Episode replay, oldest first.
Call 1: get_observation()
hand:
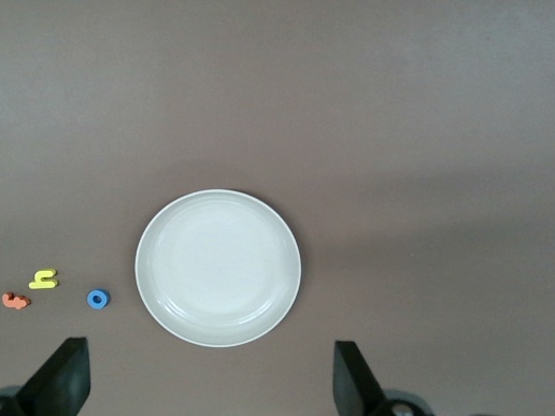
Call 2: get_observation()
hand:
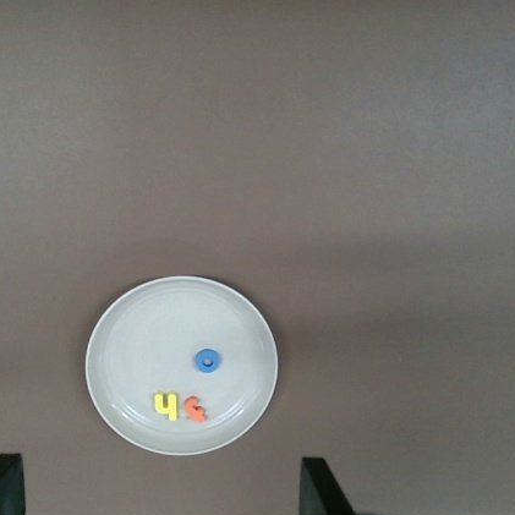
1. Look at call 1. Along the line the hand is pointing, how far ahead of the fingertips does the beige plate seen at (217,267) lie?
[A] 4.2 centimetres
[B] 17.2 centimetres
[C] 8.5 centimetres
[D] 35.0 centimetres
D
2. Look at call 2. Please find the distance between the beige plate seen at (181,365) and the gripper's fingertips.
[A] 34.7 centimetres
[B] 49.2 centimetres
A
